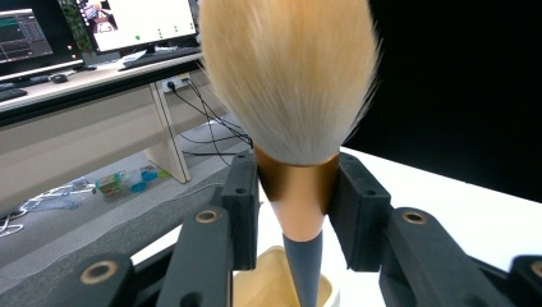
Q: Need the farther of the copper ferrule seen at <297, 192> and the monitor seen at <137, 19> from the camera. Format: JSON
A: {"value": "monitor"}
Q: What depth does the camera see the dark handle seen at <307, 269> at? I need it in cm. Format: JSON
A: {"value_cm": 12.1}
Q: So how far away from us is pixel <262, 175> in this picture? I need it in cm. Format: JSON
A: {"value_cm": 9.6}
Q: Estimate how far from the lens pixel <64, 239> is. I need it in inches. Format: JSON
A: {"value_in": 57.7}
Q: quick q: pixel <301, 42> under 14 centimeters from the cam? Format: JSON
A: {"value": true}
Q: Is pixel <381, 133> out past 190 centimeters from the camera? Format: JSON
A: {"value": false}
